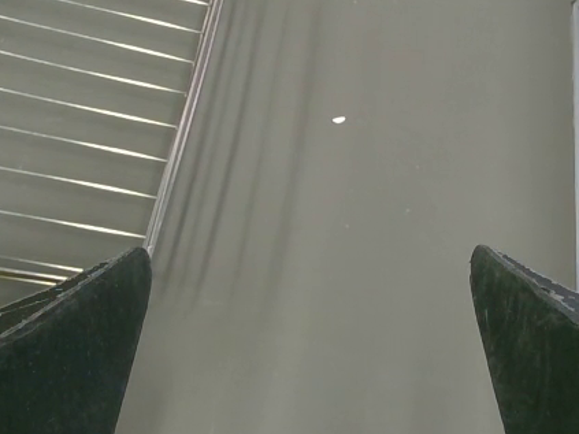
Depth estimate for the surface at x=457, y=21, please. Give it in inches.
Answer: approx. 20.6 in
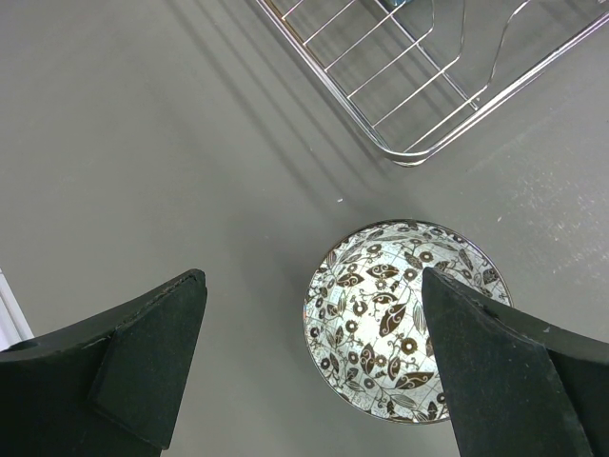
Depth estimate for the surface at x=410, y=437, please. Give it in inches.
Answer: approx. 10.8 in
